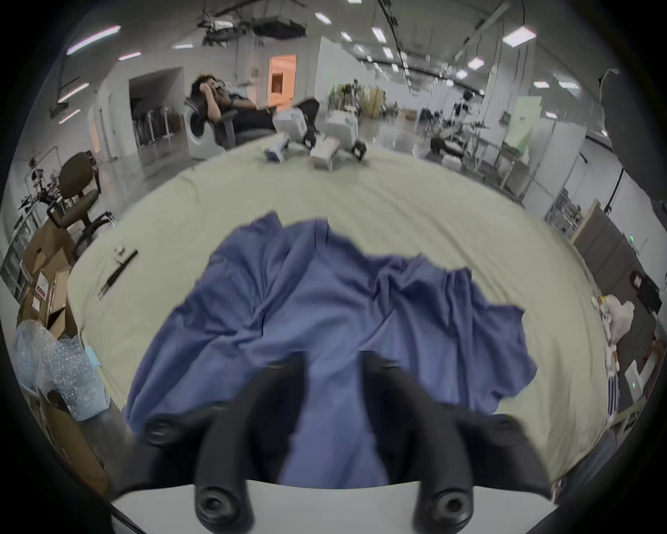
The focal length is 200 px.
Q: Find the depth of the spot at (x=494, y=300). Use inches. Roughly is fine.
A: Depth: 11 inches.
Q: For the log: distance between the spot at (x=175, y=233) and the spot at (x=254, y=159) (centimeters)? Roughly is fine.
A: 40 centimeters or so.
